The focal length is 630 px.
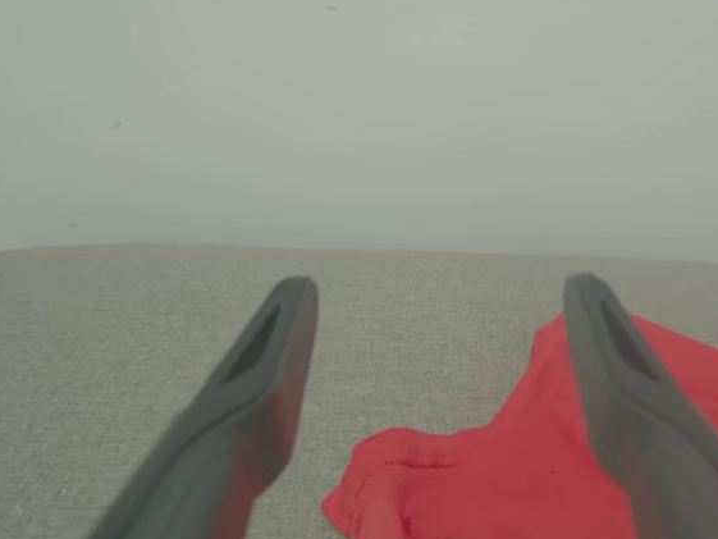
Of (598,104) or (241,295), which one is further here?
(598,104)

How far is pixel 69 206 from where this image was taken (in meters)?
0.684

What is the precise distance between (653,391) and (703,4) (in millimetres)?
583

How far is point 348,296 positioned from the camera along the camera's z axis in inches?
16.79

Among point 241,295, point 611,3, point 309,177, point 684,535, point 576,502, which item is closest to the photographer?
point 684,535

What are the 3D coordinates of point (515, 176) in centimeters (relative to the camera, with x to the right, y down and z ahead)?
(15.5, -9.5, 61.7)

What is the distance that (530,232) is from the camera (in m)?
0.644

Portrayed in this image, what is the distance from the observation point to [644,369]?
0.259 feet

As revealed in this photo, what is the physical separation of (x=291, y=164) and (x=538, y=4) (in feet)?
0.917

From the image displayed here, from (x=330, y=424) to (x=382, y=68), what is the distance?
37.7 centimetres

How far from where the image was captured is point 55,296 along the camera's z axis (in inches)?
17.42

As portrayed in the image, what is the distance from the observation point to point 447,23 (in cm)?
55.6

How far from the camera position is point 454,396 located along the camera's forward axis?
32.6 cm

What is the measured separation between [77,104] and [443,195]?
0.357m

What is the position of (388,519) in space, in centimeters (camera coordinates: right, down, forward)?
(1.1, 9.3, 23.8)

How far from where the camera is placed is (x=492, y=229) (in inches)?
25.47

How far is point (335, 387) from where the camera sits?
13.26 inches

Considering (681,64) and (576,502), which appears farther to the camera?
(681,64)

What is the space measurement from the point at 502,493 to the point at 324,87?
0.451 meters

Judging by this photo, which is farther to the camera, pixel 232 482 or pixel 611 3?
pixel 611 3

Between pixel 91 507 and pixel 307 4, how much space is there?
17.44 inches

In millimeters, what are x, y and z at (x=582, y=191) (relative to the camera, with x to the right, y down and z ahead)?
(227, -80, 616)

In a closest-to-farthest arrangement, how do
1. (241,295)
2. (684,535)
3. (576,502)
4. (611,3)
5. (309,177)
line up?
(684,535) → (576,502) → (241,295) → (611,3) → (309,177)
